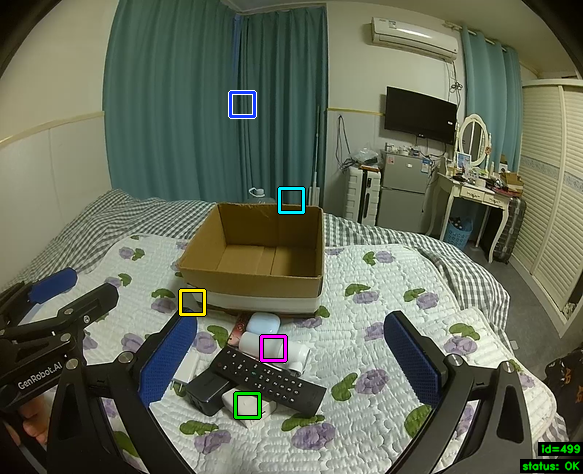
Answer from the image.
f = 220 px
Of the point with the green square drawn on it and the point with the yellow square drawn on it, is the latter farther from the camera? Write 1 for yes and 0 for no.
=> 1
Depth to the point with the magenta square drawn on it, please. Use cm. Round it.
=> 28
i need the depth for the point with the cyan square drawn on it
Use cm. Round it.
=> 242
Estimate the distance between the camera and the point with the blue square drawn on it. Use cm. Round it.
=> 198
